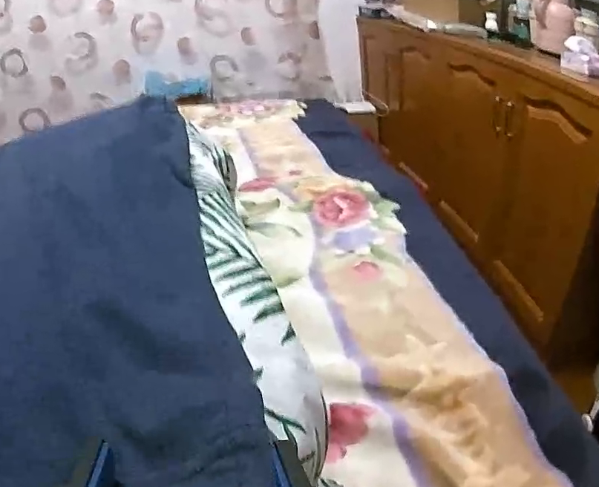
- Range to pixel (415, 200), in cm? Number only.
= 88.7
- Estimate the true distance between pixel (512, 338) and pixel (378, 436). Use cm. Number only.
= 24.8
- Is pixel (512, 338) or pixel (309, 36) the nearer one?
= pixel (512, 338)
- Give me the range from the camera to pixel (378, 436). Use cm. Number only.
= 41.6
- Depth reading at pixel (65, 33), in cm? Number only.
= 180.1
